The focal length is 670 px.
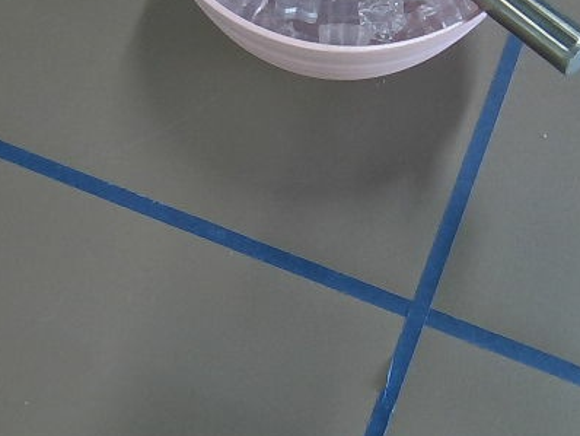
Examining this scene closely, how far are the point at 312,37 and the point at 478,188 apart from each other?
0.418 feet

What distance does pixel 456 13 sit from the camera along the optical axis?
1.128 feet

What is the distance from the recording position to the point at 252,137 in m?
0.39

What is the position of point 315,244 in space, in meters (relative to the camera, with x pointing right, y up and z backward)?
(0.014, -0.015, -0.377)

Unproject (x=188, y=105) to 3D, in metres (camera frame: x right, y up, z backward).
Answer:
(-0.060, 0.066, -0.399)

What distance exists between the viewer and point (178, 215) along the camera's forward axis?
0.38m

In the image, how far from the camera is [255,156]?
39.0 cm

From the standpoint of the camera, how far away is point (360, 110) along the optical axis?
1.301 ft

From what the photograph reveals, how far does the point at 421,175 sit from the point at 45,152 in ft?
0.71

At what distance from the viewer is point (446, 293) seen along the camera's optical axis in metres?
0.37

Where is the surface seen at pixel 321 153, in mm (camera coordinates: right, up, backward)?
(18, 37, -390)

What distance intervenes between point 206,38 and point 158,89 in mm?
43

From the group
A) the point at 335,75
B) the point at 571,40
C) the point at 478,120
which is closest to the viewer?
the point at 571,40

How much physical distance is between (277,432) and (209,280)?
8.9cm

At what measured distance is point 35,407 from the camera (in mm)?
358

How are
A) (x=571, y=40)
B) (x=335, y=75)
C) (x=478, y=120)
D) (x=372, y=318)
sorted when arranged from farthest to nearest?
1. (x=478, y=120)
2. (x=372, y=318)
3. (x=335, y=75)
4. (x=571, y=40)

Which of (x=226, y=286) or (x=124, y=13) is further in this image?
(x=124, y=13)

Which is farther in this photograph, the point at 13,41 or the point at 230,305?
the point at 13,41

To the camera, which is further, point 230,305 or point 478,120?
point 478,120

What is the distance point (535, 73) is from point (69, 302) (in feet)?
0.98

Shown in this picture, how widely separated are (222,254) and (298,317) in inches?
2.16

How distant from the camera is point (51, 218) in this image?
15.08 inches

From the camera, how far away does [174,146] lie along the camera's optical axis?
39.3 centimetres
